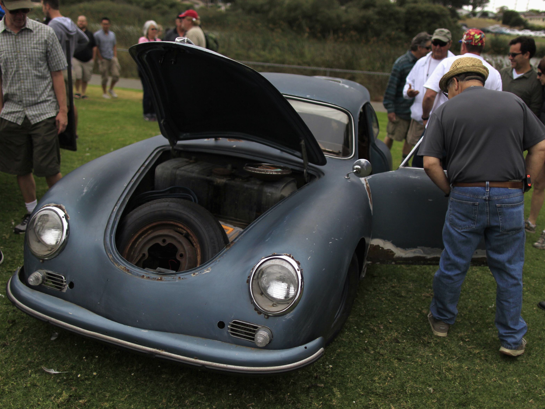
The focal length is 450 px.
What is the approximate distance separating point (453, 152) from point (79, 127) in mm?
7021

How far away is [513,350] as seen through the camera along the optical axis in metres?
2.88

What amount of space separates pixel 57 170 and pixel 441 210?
3.21 meters

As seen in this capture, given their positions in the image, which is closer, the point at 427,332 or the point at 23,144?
the point at 427,332

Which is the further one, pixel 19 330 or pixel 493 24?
pixel 493 24

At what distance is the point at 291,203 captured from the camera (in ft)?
9.36

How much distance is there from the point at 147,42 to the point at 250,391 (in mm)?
2044

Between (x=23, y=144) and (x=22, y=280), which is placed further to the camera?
(x=23, y=144)

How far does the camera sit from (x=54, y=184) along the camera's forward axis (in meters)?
3.25

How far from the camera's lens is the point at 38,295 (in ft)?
8.02

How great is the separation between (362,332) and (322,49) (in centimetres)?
1710

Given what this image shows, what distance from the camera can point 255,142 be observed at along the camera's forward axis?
3550 mm

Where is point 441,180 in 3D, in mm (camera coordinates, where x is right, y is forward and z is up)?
(1068, 2838, 154)

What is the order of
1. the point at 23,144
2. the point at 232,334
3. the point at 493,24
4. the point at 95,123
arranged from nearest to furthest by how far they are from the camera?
1. the point at 232,334
2. the point at 23,144
3. the point at 95,123
4. the point at 493,24

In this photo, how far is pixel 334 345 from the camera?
2898mm

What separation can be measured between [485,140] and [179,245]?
6.33ft

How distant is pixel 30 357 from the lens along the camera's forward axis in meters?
2.51

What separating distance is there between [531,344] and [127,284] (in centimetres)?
271

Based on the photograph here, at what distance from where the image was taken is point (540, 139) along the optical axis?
270 cm

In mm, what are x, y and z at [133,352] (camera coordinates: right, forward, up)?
(-686, 2208, -730)

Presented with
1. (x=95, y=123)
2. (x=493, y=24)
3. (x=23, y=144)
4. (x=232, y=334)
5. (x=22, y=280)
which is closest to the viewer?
(x=232, y=334)

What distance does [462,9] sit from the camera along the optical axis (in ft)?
145

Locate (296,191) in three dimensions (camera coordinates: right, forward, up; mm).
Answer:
(161, 3048, 88)
